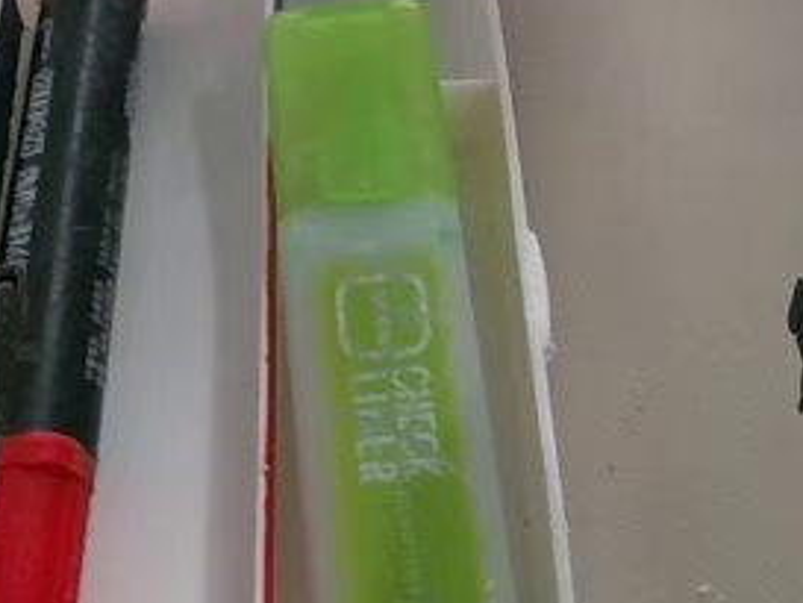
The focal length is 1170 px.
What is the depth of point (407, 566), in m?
0.14
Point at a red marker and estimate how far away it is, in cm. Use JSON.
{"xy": [48, 319], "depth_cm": 16.4}
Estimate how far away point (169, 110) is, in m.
0.20
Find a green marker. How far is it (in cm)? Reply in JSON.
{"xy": [395, 407], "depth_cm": 15.2}
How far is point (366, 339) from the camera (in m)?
0.16
